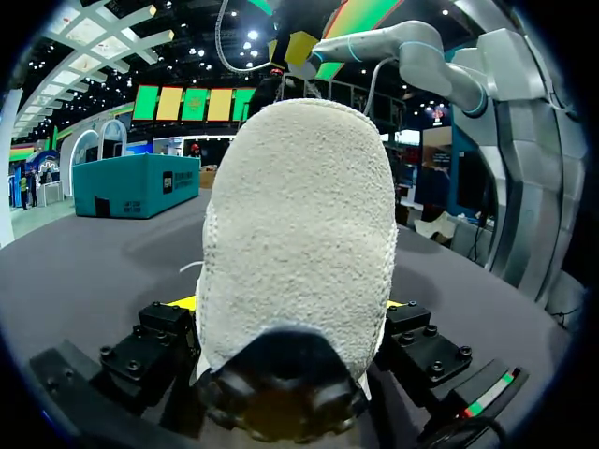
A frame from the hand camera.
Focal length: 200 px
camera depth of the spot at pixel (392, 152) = 8ft
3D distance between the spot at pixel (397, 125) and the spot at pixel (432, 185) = 6ft
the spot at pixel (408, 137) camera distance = 12ft
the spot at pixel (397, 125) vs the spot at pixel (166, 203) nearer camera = the spot at pixel (166, 203)
